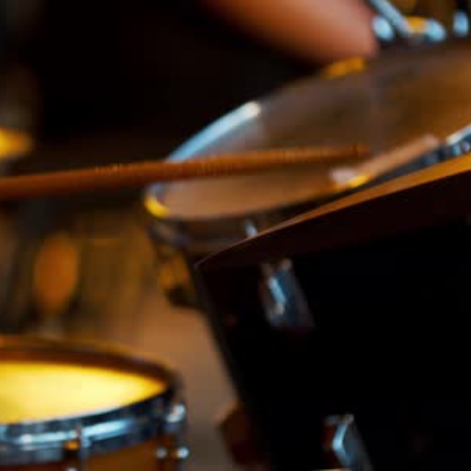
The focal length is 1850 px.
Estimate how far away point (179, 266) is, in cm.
131.2
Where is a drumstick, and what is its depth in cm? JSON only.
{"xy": [138, 173], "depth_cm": 114.0}
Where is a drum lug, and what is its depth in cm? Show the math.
Position in the image: (281, 294)
Endpoints: (250, 222), (299, 332)
Apparent size = √((299 - 250)² + (332 - 222)²) = 120 px
True size ≈ 8.1 cm
Distance from the camera = focal length · true size / apparent size = 1850 · 8.1 / 120 = 124.9 cm
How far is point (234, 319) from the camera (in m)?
1.279
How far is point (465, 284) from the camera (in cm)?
121.7
